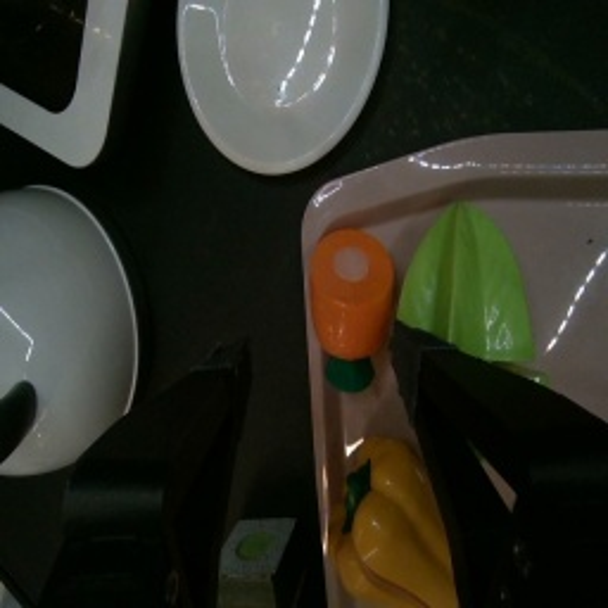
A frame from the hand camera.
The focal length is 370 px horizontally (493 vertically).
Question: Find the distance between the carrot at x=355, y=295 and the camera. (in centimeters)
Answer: The camera is 15.0 centimeters from the carrot at x=355, y=295.

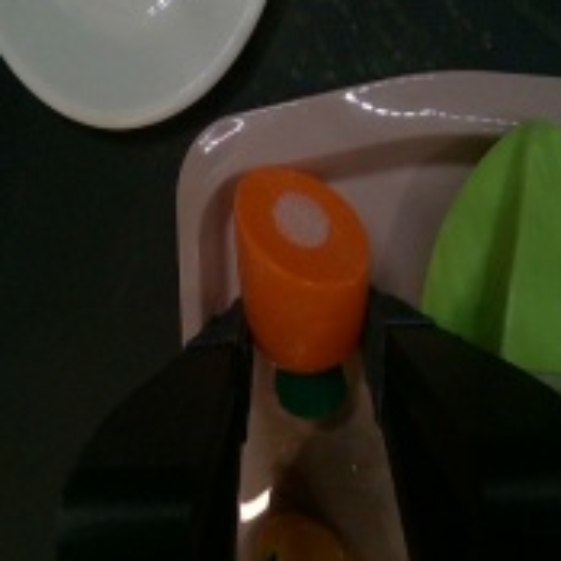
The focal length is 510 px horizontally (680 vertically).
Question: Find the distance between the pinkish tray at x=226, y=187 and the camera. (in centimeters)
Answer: The camera is 14.5 centimeters from the pinkish tray at x=226, y=187.

